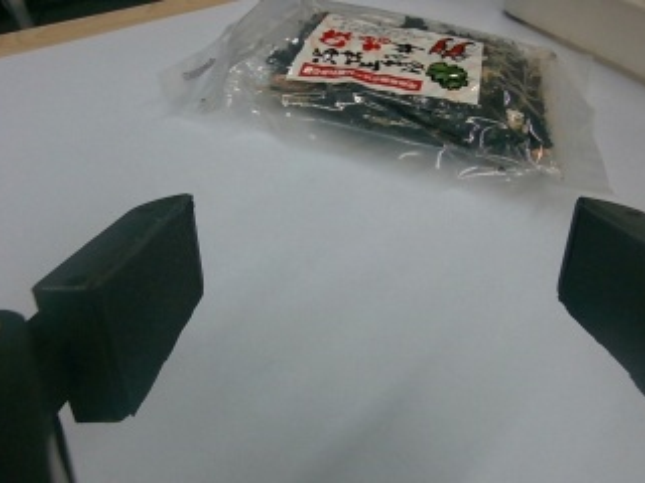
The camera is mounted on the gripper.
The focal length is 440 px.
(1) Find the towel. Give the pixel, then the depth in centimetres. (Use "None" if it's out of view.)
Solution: None
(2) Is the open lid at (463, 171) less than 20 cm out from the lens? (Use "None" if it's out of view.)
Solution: None
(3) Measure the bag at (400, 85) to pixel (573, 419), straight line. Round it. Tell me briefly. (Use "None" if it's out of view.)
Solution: The segment joining the bag at (400, 85) and pixel (573, 419) has a length of 20 cm.
